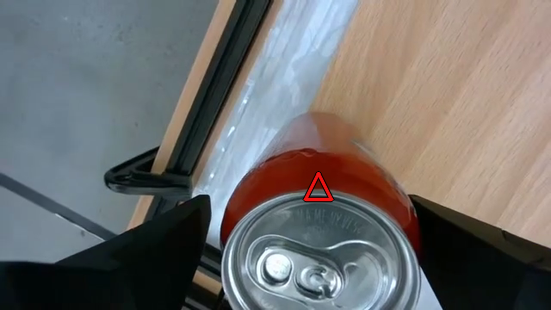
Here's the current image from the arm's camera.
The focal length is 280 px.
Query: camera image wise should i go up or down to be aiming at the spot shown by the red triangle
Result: up
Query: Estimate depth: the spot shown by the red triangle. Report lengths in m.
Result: 0.072
